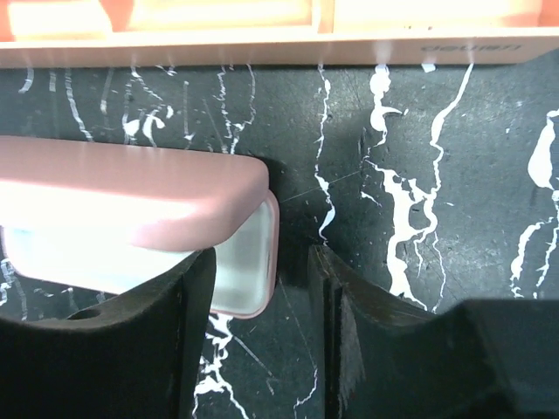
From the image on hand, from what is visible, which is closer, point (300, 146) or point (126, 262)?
point (300, 146)

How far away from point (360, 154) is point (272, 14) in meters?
0.07

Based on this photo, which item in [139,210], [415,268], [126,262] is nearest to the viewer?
[139,210]

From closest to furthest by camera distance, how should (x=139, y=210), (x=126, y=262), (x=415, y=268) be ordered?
(x=139, y=210)
(x=415, y=268)
(x=126, y=262)

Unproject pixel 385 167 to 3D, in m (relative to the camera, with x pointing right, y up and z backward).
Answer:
(0.048, 0.021, -0.157)

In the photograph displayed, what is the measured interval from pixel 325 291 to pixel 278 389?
0.385 ft

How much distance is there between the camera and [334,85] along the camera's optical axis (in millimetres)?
155

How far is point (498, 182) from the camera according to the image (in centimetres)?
14.8

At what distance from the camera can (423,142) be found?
151 mm

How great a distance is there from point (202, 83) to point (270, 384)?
0.554ft

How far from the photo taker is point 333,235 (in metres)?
0.17

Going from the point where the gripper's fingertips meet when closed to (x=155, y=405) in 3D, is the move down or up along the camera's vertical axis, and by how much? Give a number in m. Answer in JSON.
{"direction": "down", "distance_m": 0.026}

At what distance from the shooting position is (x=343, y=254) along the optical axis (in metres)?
0.17

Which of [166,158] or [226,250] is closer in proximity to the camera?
[166,158]

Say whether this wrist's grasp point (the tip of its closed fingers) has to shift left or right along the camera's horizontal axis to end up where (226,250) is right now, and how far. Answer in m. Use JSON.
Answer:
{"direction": "left", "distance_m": 0.019}

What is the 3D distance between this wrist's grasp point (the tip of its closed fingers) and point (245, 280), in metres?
0.04

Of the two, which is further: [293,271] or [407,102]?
[293,271]

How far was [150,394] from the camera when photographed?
0.07m

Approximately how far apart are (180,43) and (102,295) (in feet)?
0.53

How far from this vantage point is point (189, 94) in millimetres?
171

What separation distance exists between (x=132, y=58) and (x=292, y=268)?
125mm

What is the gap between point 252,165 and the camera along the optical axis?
0.458 ft

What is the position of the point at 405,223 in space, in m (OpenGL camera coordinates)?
(0.059, -0.005, -0.161)

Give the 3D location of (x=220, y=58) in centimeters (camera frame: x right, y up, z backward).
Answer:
(-2.6, 6.7, -14.9)

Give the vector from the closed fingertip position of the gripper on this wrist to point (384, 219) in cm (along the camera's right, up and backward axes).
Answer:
(5.8, 1.4, -1.3)

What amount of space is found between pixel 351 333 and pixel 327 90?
0.374ft

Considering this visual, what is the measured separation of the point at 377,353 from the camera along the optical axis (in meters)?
0.06
